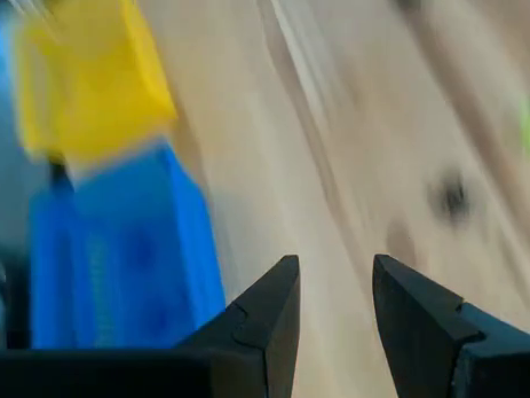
### Which direction should the gripper move sideways to give the yellow basket at pixel (94, 98) a wide berth?
right

### For moving the blue basket at pixel (127, 286) to the yellow basket at pixel (94, 98), state the direction in the image: up or down.
up

### Is the gripper to the right or left of the blue basket at pixel (127, 286) in the image?
right

### If the gripper moves 53 cm straight forward, do its fingertips undershoot the position level with the yellow basket at pixel (94, 98)?
no

